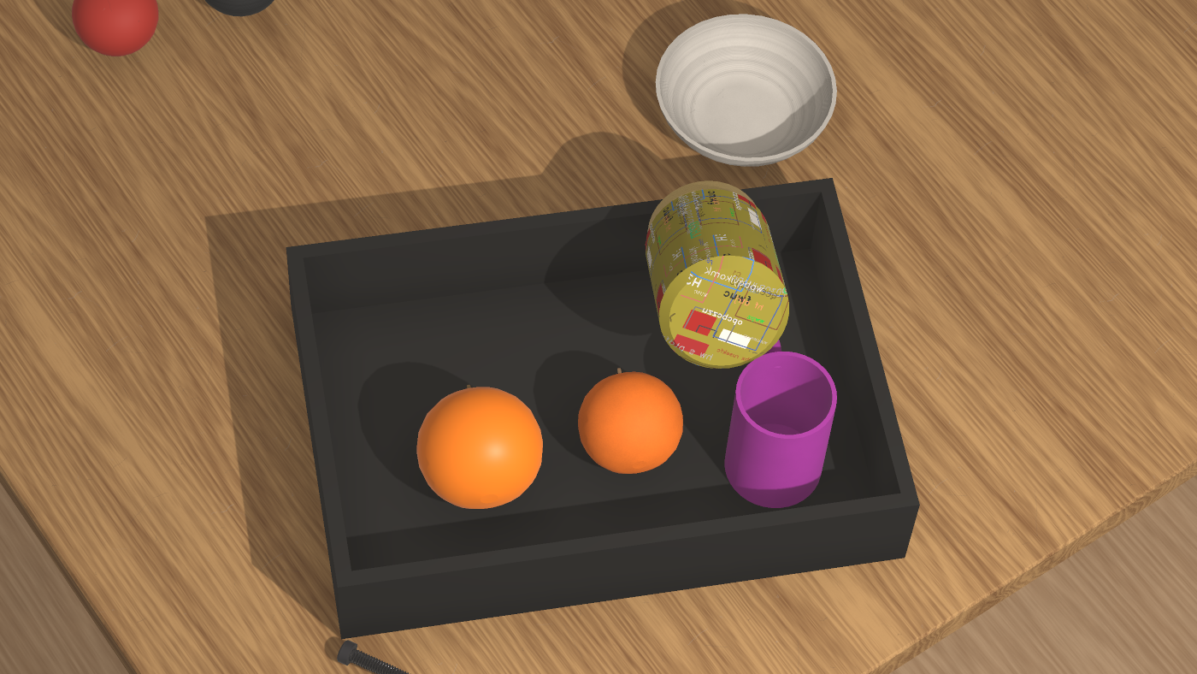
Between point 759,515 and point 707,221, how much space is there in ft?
0.644

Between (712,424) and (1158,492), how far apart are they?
310 millimetres

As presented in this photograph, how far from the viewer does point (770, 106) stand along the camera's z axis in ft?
7.193

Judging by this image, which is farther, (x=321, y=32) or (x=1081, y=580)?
(x=1081, y=580)

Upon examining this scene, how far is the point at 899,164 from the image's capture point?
2175 mm

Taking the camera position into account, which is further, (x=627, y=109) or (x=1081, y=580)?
(x=1081, y=580)

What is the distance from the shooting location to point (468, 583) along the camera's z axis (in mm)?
1923

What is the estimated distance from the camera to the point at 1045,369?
208.9 cm

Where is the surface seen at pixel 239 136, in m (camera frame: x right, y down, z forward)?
(-0.259, -0.145, 2.164)

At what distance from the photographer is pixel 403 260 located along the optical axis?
2047 mm

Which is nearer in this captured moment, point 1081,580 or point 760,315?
point 760,315

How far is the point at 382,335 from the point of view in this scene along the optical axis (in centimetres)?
207.7

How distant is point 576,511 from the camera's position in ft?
6.600

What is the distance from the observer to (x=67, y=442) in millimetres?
2026

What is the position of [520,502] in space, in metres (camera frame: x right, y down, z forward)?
(-0.053, 0.111, 2.013)

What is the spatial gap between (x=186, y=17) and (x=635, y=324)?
42.1cm

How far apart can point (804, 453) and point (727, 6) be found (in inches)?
16.99
